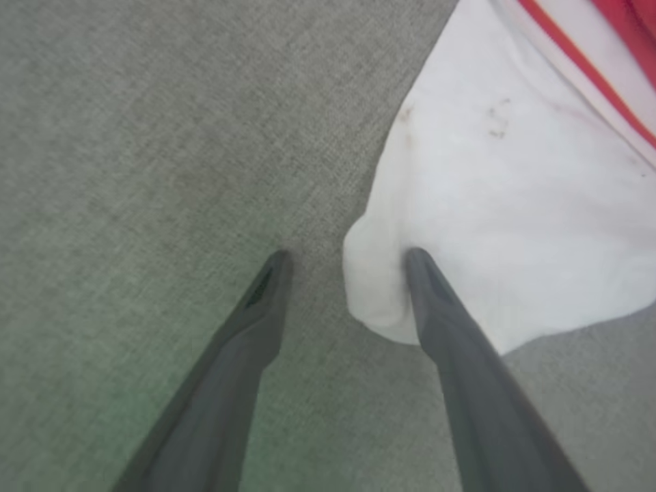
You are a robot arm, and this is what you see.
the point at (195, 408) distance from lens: 7 cm.
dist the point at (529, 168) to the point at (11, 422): 17 cm.
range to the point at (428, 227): 10 cm.
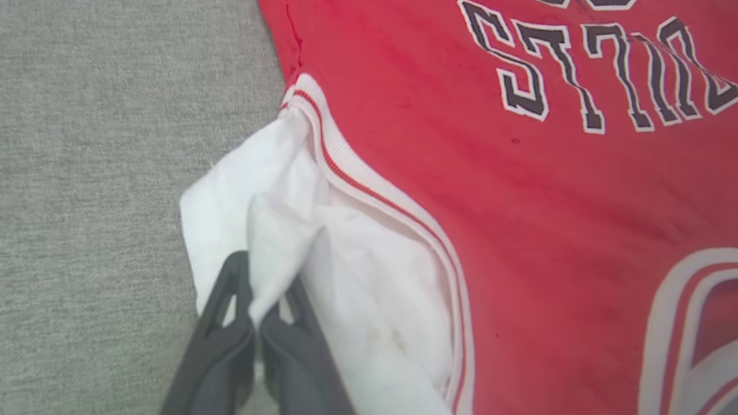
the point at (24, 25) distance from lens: 15 cm.
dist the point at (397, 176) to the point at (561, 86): 10 cm.
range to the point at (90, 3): 17 cm.
